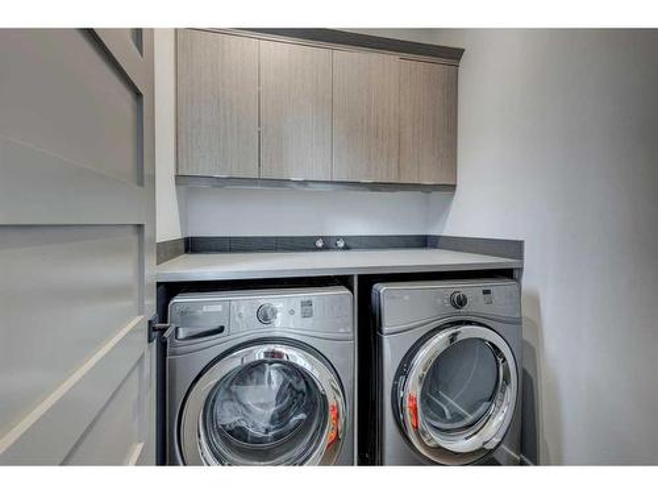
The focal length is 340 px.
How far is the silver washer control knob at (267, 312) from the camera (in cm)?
123.3
